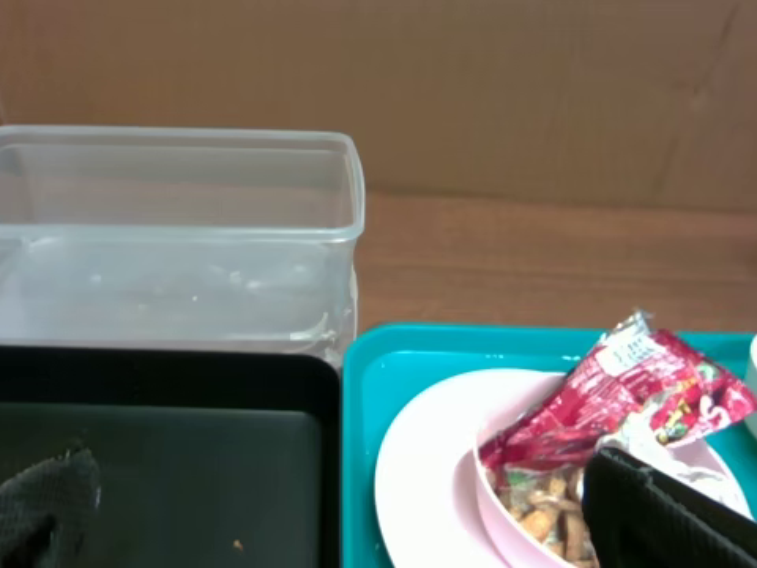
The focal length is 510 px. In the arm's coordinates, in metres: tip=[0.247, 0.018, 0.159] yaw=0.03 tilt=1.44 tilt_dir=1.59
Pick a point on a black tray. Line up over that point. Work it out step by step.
Black tray: pixel (205, 426)
Where the gripper would land: below the image
Gap right in the image: about -0.073 m
Gap up in the image: about 0.151 m
Image right, in the arm's axes = (cos(yaw), sin(yaw)) = (cos(0.03), sin(0.03)) = (1.000, 0.030)
Image up, in the arm's axes = (-sin(yaw), cos(yaw)) = (-0.030, 1.000)
Move = gap right * image right + gap up * image up = -0.073 * (1.000, 0.030) + 0.151 * (-0.030, 1.000) = (-0.078, 0.149) m
New position = tip + move = (0.247, 0.018) + (-0.078, 0.149) = (0.169, 0.167) m
Distance to move = sqrt((-0.078)^2 + 0.149^2) = 0.168 m
Lined up before the move (within 0.02 m)? 0.168 >= 0.02, so no
